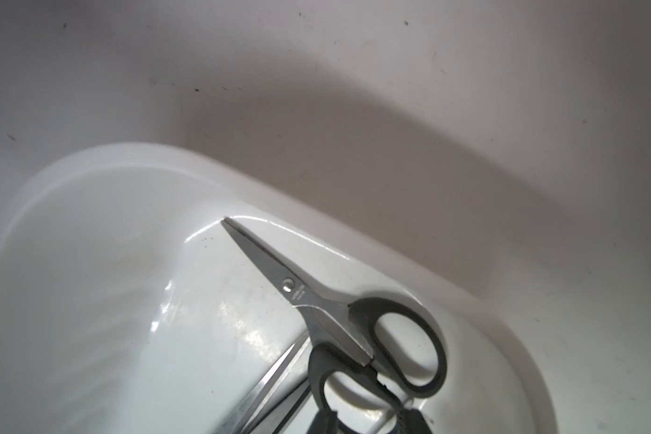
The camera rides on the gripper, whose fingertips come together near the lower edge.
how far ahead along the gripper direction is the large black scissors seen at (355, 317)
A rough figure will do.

It's 5 centimeters.

